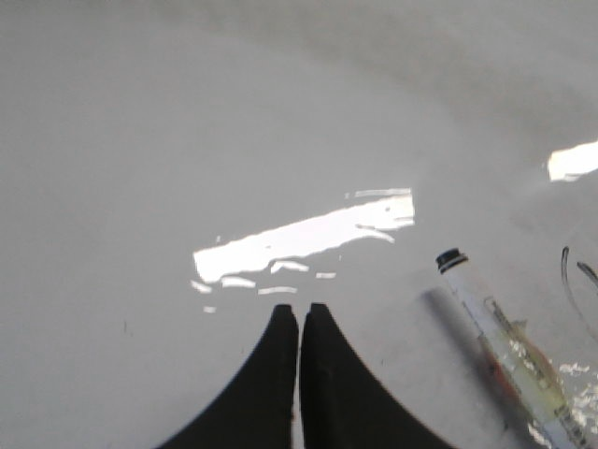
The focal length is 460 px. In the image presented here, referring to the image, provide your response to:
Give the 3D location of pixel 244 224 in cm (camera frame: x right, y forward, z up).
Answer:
(-3.0, 25.2, -1.1)

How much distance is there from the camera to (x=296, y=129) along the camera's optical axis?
0.981 ft

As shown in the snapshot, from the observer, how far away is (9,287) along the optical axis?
21.5cm

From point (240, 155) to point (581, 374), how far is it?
0.712 feet

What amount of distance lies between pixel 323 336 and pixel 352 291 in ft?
0.490

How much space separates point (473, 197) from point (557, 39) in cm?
22.3

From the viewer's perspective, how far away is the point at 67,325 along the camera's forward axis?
21.0 cm

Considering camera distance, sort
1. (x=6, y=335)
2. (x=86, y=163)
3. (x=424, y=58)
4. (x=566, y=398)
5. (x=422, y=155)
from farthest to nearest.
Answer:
(x=424, y=58), (x=422, y=155), (x=86, y=163), (x=566, y=398), (x=6, y=335)

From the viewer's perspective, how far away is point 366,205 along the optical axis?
10.76 inches

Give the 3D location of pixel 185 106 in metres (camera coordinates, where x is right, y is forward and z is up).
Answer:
(-0.073, 0.294, 0.063)

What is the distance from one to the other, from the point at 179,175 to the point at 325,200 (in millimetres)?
85

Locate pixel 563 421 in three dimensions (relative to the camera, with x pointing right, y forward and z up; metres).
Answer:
(0.125, 0.219, -0.102)

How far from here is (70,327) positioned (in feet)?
0.689

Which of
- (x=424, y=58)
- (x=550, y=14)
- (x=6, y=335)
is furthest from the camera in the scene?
(x=550, y=14)

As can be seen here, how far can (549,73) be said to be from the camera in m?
0.381

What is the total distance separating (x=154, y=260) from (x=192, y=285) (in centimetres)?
2.4

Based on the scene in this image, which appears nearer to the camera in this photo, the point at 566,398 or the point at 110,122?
the point at 566,398

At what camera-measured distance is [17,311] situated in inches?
8.27

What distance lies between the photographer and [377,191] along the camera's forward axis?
281mm

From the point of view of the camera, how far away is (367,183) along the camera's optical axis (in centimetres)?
28.2

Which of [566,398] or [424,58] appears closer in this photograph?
[566,398]

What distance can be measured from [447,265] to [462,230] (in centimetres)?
4.5

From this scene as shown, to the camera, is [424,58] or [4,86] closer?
[4,86]
